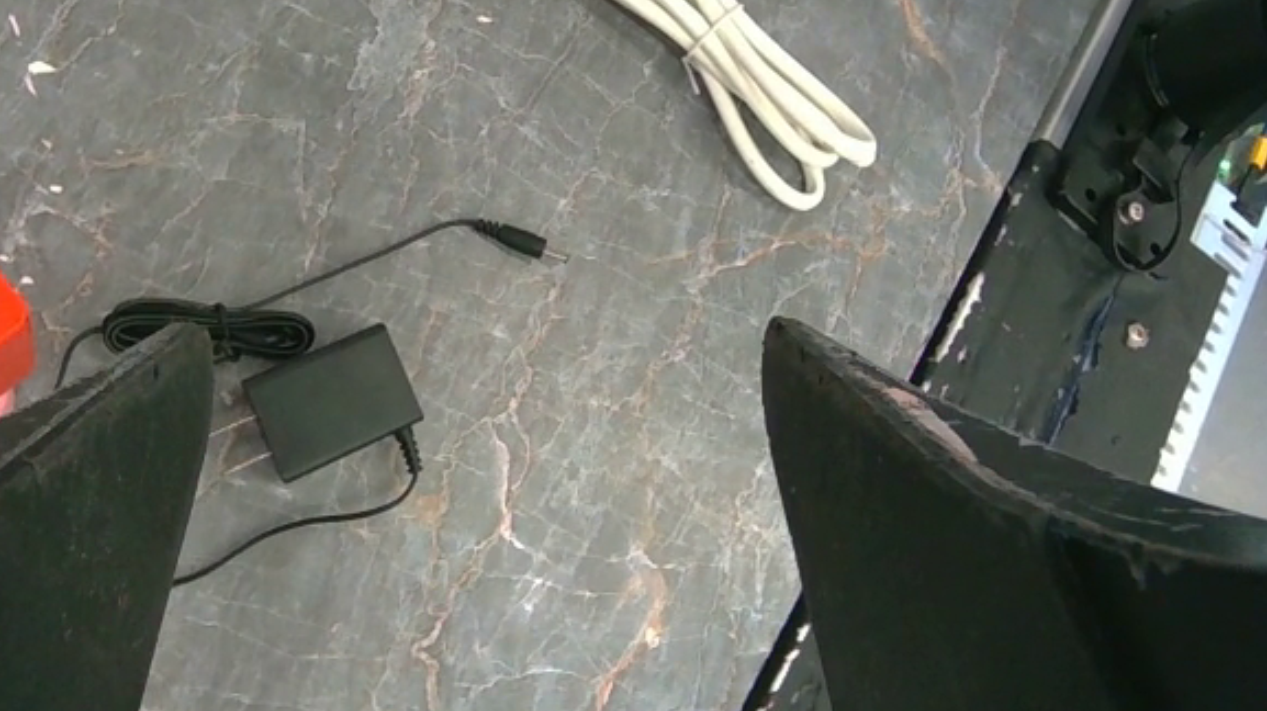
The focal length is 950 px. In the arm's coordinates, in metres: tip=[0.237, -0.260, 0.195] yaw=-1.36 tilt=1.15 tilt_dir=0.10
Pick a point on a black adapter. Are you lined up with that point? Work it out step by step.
Black adapter: pixel (334, 398)
Where the gripper would land if it went straight down: (367, 406)
Gap right in the image: about -0.011 m
Gap up in the image: about 0.002 m
Image right, in the arm's axes = (cos(yaw), sin(yaw)) = (cos(-1.36), sin(-1.36)) = (0.209, -0.978)
Image up, in the arm's axes = (-sin(yaw), cos(yaw)) = (0.978, 0.209)
Move = gap right * image right + gap up * image up = -0.011 * (0.209, -0.978) + 0.002 * (0.978, 0.209) = (0.000, 0.011) m
New position = tip + move = (0.237, -0.260) + (0.000, 0.011) = (0.237, -0.249) m
Length of the move = sqrt(0.000^2 + 0.011^2) = 0.011 m
Lined up (within 0.02 m)? 0.011 < 0.02, so yes
